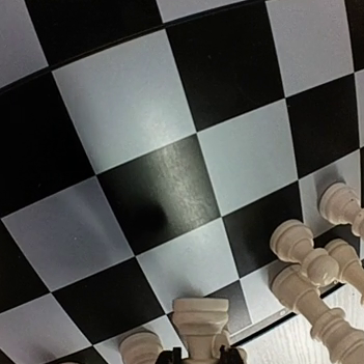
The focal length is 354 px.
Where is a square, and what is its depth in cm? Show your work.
Pixel: (125, 117)
Opposite edges: (73, 123), (179, 80)
Apparent size = sqrt((179 - 73)**2 + (123 - 80)**2) = 114 px
Real size ~ 3.1 cm
Depth = focal length * real size / apparent size = 354 * 3.1 / 114 = 9.6 cm
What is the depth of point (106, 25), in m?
0.082
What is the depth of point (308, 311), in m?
0.125
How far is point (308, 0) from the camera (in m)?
0.097
